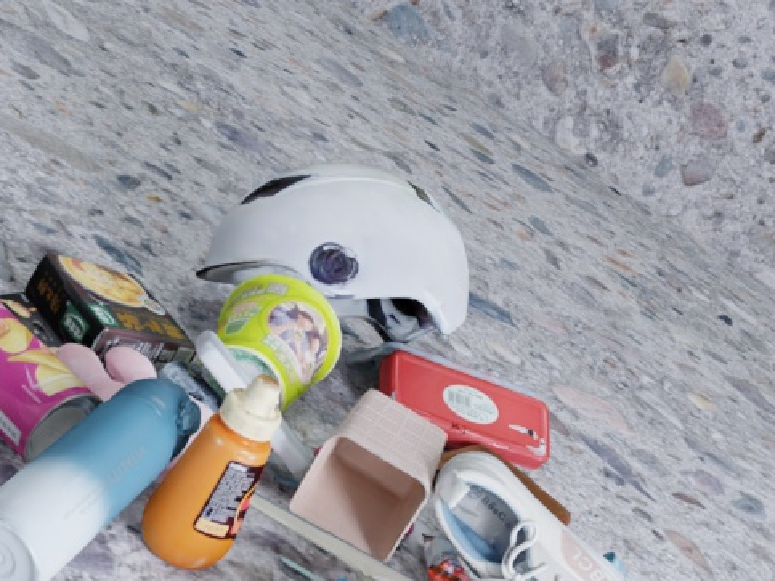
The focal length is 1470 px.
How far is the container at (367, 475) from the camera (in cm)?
117.9
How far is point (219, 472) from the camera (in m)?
0.97
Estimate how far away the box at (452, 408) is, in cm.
147.2
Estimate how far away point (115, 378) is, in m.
1.09
